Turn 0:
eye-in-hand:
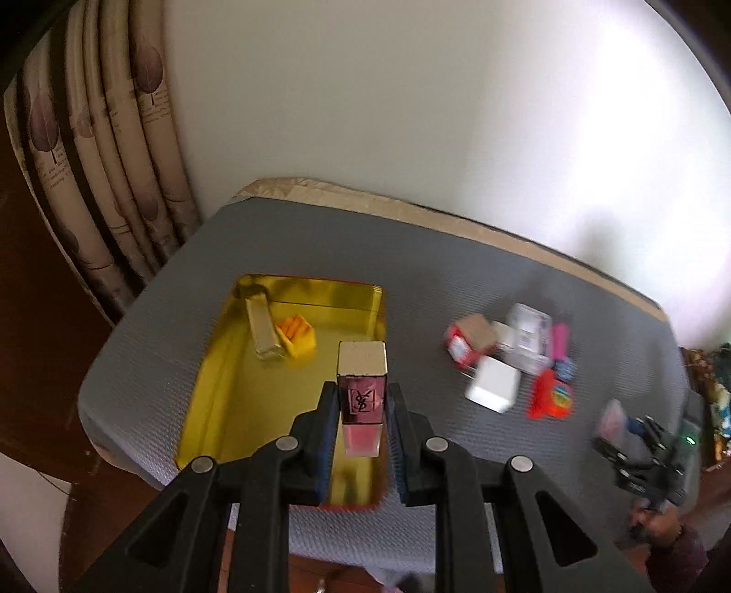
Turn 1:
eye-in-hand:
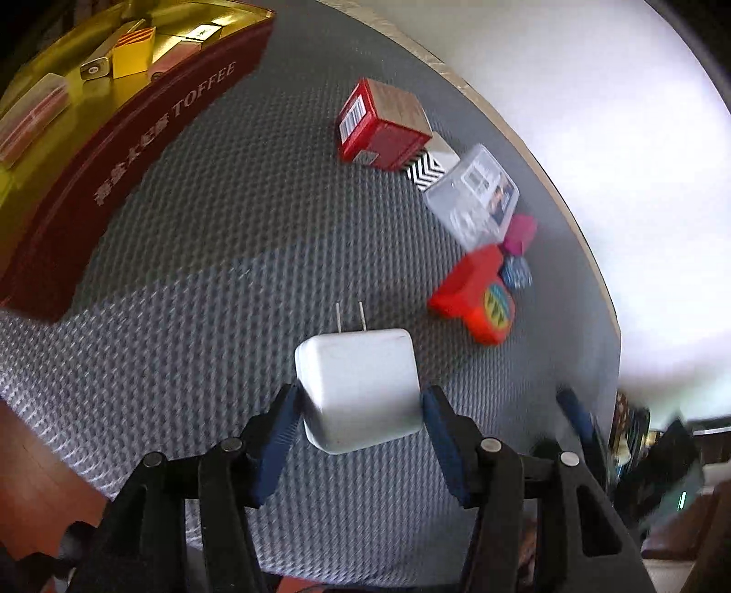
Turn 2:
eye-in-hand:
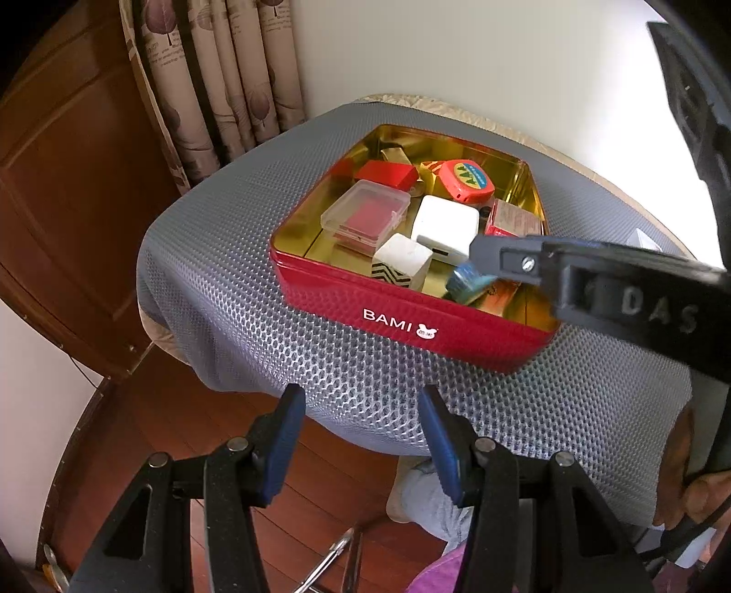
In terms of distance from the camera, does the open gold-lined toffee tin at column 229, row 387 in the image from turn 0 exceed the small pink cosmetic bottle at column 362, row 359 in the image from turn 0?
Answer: yes
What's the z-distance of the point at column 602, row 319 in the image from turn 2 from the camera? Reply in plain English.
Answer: The point at column 602, row 319 in the image from turn 2 lies at roughly 2.6 inches from the camera.
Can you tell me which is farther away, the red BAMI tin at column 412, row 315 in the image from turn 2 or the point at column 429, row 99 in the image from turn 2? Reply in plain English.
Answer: Measured from the camera, the farther of the red BAMI tin at column 412, row 315 in the image from turn 2 and the point at column 429, row 99 in the image from turn 2 is the point at column 429, row 99 in the image from turn 2.
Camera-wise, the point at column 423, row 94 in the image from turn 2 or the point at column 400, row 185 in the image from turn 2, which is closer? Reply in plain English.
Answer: Between the point at column 423, row 94 in the image from turn 2 and the point at column 400, row 185 in the image from turn 2, the one more in the foreground is the point at column 400, row 185 in the image from turn 2.
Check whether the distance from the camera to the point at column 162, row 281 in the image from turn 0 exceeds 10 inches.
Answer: yes
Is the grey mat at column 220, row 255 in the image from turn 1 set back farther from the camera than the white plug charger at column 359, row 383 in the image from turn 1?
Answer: yes
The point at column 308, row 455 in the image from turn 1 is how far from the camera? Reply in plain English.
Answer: The z-distance from the camera to the point at column 308, row 455 in the image from turn 1 is 5.5 inches.
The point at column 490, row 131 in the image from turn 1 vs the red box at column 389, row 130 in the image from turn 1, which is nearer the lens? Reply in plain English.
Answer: Of the two, the point at column 490, row 131 in the image from turn 1 and the red box at column 389, row 130 in the image from turn 1, the one nearest the camera is the red box at column 389, row 130 in the image from turn 1.
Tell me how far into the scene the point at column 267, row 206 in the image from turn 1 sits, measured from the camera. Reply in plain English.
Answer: Along the camera's viewing axis, the point at column 267, row 206 in the image from turn 1 is 6.0 inches out.
